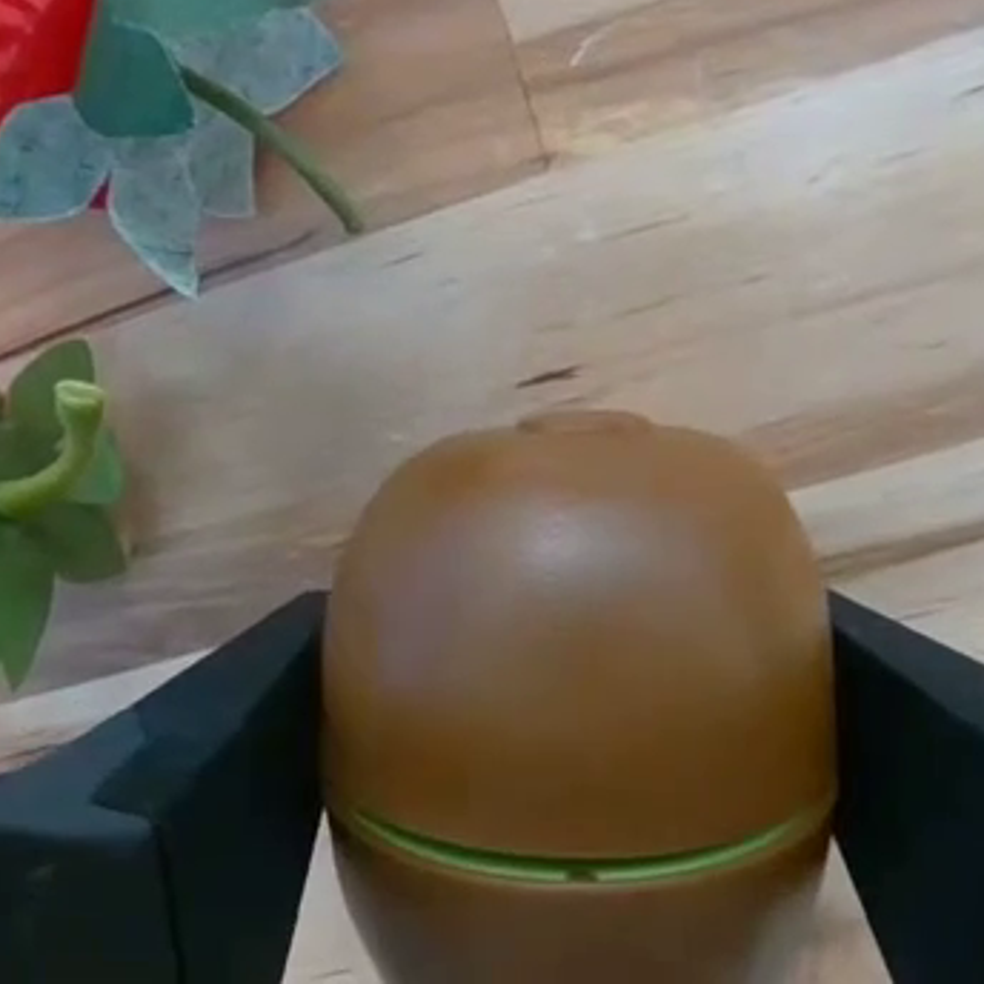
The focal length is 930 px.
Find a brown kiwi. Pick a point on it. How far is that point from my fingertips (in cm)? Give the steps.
Where the fingertips would meet: at (576, 627), depth ~ 10.9 cm
Brown kiwi: at (576, 705), depth ~ 7.7 cm
Forward = object depth - fingertip depth = 7.7 - 10.9 = -3.2 cm
Right of the fingertips ~ -0.3 cm
Down from the fingertips ~ 0.1 cm
Total distance = sqrt(forward**2 + right**2 + down**2) = sqrt((-3.2)**2 + (-0.3)**2 + 0.1**2) = 3.2 cm
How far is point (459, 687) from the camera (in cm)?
7.9
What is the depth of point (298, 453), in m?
0.12
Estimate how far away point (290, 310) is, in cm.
11.3
